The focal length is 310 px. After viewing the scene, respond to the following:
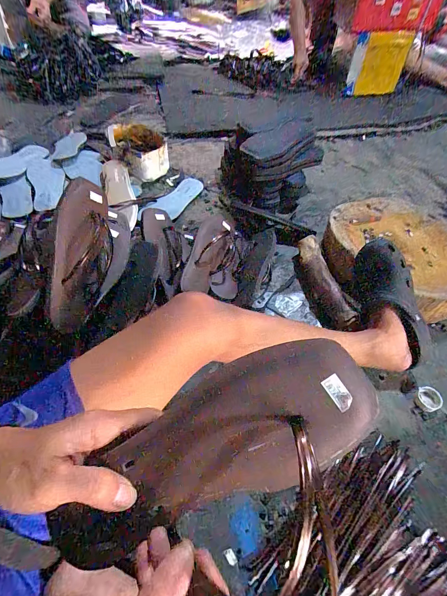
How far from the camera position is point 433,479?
0.494 m

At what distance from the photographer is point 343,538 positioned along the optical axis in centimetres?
44.2

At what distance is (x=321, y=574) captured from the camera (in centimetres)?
41.3

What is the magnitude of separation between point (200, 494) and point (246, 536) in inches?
11.73

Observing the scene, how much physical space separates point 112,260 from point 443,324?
703 mm

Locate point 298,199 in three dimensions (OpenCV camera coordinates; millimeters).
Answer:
(222, -295, 913)

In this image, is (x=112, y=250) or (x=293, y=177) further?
(x=293, y=177)

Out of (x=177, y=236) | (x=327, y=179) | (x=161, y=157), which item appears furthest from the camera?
(x=327, y=179)

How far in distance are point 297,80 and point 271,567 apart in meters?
1.790

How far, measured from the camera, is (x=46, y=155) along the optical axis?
86.5 cm

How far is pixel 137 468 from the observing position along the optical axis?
22.4cm

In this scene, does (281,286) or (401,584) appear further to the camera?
(281,286)

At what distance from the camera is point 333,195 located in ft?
3.092

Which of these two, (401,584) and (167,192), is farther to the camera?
(167,192)

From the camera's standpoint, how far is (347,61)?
1395 mm

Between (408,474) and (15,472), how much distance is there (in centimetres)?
55.2

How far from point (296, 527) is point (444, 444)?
298mm

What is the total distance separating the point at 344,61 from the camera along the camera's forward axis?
54.87 inches

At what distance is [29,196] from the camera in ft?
2.724

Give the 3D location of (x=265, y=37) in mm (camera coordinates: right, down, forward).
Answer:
(285, -1755, 2066)

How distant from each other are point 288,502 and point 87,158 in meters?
0.983

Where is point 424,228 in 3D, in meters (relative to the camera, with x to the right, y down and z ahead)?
(0.529, -0.182, 0.806)

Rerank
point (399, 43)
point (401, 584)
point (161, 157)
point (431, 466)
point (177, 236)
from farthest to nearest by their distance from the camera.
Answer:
point (399, 43) > point (161, 157) > point (177, 236) > point (431, 466) > point (401, 584)
